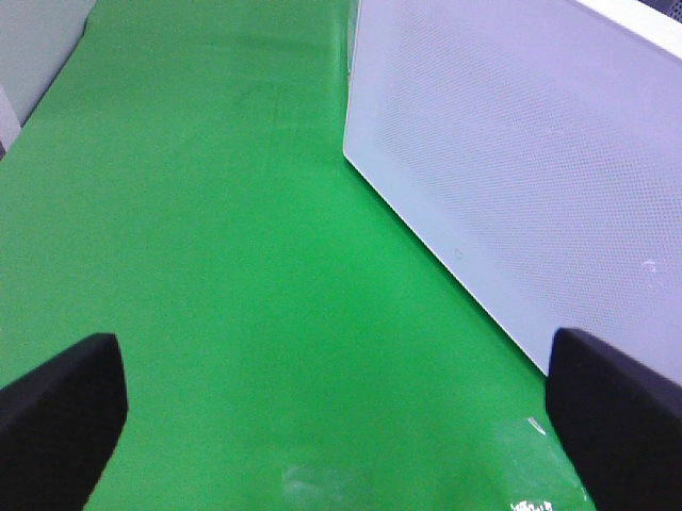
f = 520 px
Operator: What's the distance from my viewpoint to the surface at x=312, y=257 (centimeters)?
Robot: Approximately 46.3 cm.
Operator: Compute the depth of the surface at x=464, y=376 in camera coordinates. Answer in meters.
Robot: It's roughly 0.394 m from the lens.
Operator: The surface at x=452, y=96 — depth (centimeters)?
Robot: Approximately 37.3 cm.
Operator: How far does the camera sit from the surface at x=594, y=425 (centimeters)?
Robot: The surface at x=594, y=425 sits about 10.4 cm away.
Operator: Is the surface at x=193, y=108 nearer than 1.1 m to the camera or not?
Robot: yes
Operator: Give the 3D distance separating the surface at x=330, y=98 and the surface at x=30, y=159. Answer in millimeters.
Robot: Around 326 mm.
